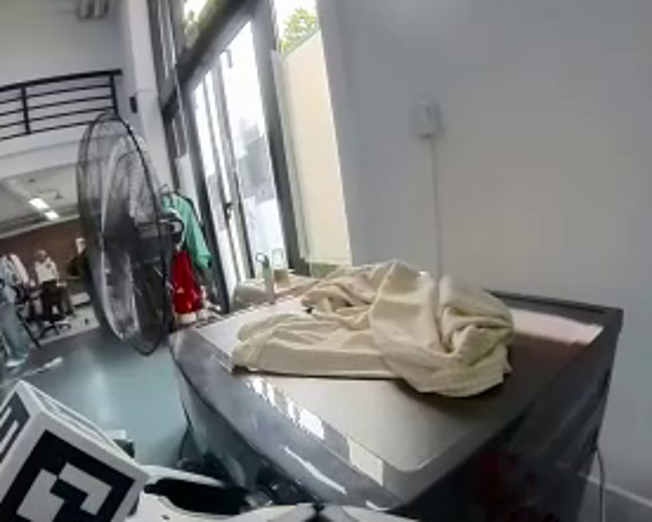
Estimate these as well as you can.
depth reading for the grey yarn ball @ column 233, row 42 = Not found
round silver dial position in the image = Not found
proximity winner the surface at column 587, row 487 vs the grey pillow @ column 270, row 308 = No grey pillow in view
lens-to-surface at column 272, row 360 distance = 16 inches
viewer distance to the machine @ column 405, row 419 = 10 inches
